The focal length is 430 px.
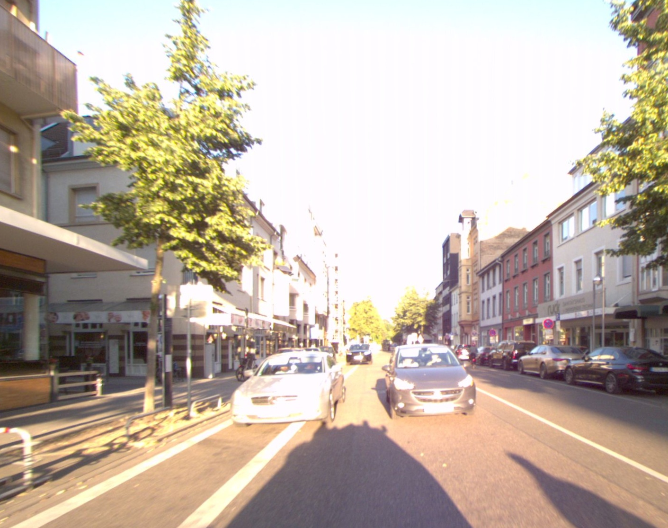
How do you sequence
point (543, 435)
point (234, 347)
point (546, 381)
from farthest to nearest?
point (234, 347)
point (546, 381)
point (543, 435)

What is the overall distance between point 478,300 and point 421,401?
147 ft

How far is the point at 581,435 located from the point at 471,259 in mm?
48827

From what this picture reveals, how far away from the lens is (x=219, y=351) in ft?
80.2

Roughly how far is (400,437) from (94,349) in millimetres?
20770

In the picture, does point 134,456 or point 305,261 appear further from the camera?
point 305,261

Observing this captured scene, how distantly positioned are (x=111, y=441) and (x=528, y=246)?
31.0 meters

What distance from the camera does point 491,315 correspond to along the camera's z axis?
42698mm

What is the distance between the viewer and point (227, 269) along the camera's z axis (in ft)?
36.8

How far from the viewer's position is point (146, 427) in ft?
29.4

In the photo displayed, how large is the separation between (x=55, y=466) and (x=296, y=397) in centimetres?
347

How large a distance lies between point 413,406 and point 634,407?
6431 mm

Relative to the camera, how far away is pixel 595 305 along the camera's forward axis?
17519 millimetres

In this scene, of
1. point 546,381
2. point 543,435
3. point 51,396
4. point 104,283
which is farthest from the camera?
point 104,283

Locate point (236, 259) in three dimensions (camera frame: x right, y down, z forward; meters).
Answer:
(-1.87, -0.03, 9.49)

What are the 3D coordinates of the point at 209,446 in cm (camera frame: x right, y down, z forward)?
(-206, 310, 741)

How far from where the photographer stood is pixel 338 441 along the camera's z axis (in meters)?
7.06

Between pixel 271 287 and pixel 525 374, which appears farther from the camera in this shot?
pixel 271 287

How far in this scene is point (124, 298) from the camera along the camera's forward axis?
22679mm

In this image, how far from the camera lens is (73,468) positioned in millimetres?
6438

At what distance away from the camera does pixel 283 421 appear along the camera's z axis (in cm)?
763

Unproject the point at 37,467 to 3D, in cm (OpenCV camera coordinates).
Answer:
(-407, 288, 650)
